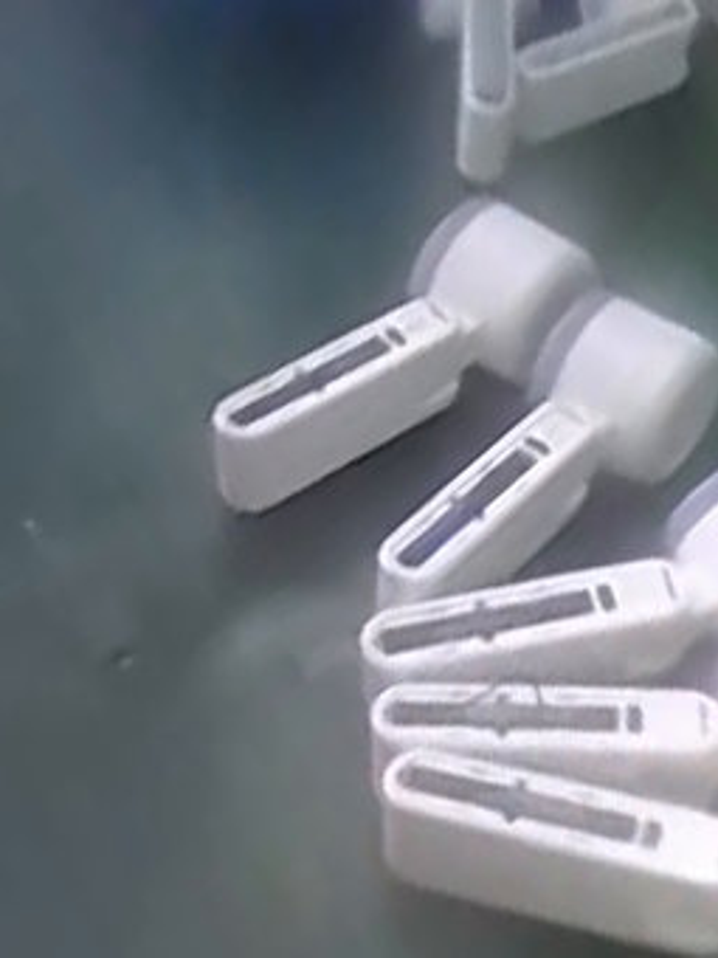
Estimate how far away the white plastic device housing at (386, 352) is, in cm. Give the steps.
Edge pixels: (226, 505), (561, 236)
Physical size ≈ 15.3 cm
Size in pixels = √((561 - 226)² + (505 - 236)²) = 430 px
Focal length ≈ 1680 px
Distance from the camera = focal length · physical size / size in pixels = 1680 · 15.3 / 430 = 59.8 cm
